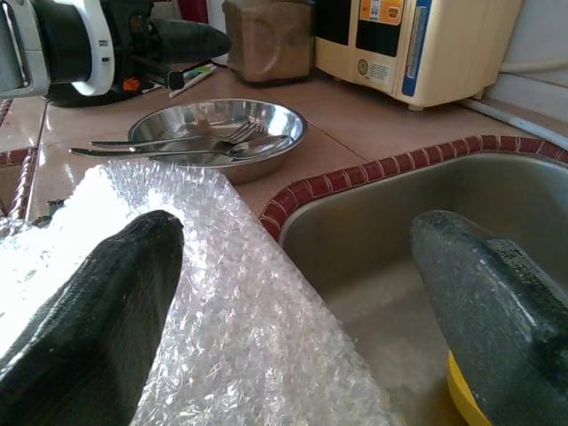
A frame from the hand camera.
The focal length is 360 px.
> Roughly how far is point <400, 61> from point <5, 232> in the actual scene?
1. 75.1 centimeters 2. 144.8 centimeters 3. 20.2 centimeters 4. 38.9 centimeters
4
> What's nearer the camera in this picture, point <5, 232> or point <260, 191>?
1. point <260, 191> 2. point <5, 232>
2
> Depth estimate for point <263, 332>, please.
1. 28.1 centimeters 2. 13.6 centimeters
2
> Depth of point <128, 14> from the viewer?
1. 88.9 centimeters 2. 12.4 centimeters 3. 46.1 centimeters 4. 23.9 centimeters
4
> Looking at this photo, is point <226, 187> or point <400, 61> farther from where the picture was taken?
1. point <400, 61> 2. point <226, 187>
1
